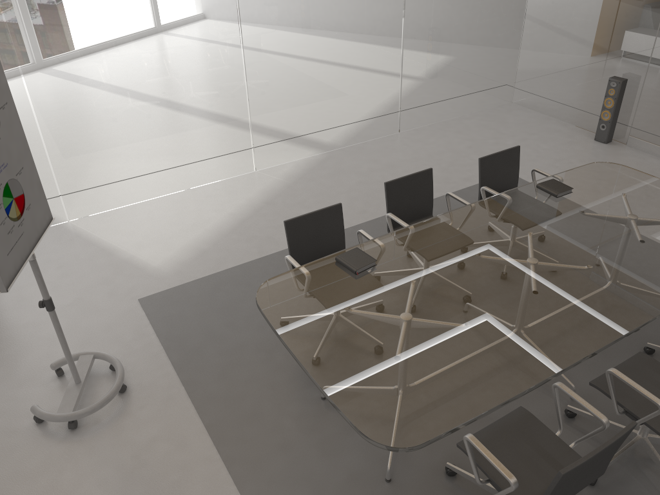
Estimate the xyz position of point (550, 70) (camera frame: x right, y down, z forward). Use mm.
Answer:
(2662, -2140, 6913)

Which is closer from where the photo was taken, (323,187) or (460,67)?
(323,187)

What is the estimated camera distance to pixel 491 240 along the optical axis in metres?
3.44

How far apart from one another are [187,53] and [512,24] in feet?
13.4

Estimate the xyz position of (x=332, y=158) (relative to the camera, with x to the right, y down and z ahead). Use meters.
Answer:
(0.03, -0.97, 6.23)

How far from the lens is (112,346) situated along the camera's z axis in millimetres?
3806

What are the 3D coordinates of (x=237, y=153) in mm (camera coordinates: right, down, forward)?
(-940, -953, 5809)

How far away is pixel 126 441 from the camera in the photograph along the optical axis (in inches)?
124

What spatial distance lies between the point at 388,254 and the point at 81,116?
3.12m

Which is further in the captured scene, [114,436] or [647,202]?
[647,202]

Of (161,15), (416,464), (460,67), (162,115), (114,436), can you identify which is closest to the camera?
(416,464)

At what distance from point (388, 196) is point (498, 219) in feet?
2.52

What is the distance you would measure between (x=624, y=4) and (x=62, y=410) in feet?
20.6

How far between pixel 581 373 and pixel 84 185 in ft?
14.1

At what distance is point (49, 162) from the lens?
250 inches

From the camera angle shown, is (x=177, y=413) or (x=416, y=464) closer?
(x=416, y=464)

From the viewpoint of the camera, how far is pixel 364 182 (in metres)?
5.74

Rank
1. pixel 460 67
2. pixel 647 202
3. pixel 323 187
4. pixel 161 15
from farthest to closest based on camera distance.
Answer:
pixel 460 67
pixel 323 187
pixel 161 15
pixel 647 202

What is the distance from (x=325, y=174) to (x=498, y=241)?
2.78m

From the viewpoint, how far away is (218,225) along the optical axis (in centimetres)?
509

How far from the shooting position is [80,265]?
4.62 meters

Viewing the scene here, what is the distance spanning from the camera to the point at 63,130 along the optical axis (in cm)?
484

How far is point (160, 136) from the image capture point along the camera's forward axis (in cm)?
531
